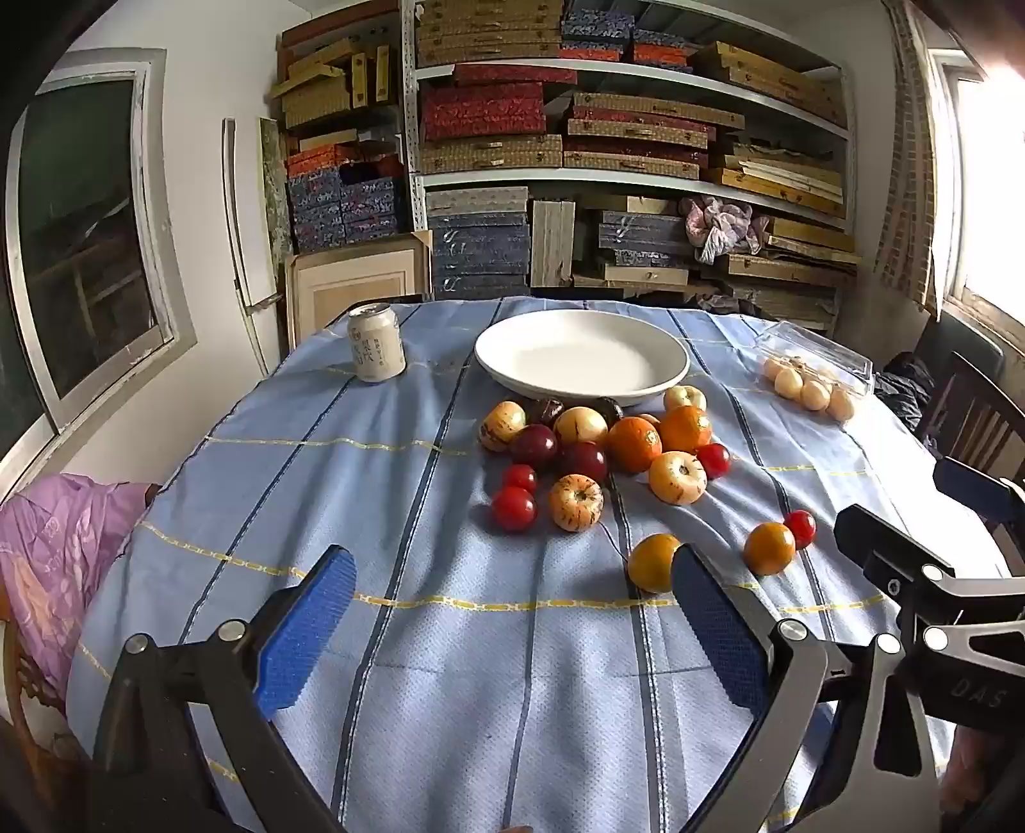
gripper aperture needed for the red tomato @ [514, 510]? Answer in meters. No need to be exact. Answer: Around 0.03 m across.
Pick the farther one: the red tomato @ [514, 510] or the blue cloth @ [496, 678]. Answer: The farther one is the red tomato.
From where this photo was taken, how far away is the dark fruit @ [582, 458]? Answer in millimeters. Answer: Roughly 298 mm from the viewpoint.
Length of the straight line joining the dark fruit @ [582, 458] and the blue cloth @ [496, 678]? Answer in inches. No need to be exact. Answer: It's about 7 in.
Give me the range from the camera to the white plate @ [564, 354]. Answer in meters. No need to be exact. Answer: Looks like 0.51 m.
